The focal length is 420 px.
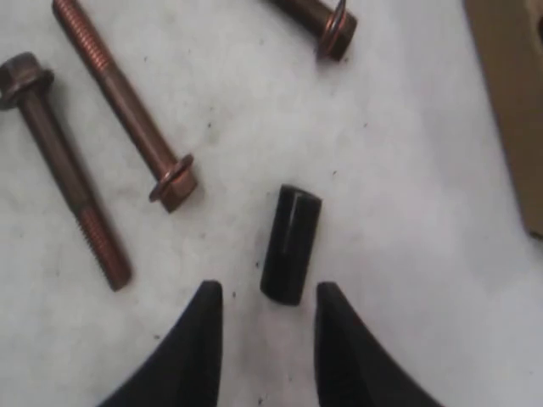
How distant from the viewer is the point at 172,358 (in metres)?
0.084

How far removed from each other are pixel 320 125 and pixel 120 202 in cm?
8.2

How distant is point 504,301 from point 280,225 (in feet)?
0.351

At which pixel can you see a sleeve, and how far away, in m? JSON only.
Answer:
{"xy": [290, 244], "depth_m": 0.151}

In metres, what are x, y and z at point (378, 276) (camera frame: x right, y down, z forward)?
(0.041, 0.038, 0.173)

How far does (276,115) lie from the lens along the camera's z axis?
16.2 centimetres

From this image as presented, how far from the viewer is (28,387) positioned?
16.0 centimetres

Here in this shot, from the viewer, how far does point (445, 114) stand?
0.560 ft

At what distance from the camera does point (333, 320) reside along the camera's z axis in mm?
99

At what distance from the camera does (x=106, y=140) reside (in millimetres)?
156

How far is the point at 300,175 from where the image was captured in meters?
0.166

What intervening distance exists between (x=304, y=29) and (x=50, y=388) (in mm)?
167

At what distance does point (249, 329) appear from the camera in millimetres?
168

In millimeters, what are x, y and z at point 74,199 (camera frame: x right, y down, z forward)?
(-71, 5, 148)
